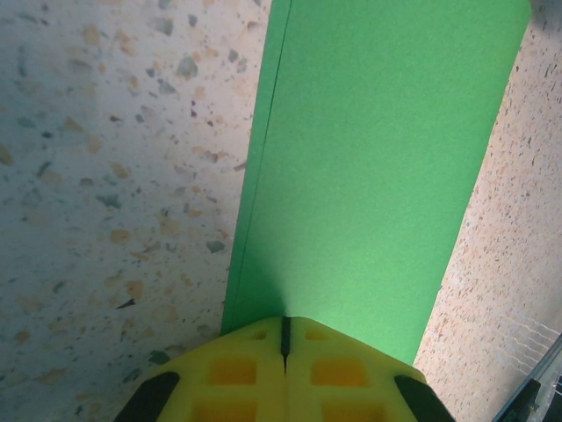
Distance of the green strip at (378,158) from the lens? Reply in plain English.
The camera is 97 millimetres from the green strip at (378,158).
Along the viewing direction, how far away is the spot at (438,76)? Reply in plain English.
Its depth is about 103 millimetres.
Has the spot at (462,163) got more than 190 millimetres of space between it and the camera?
nope
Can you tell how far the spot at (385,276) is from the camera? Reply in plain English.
120 millimetres, roughly.
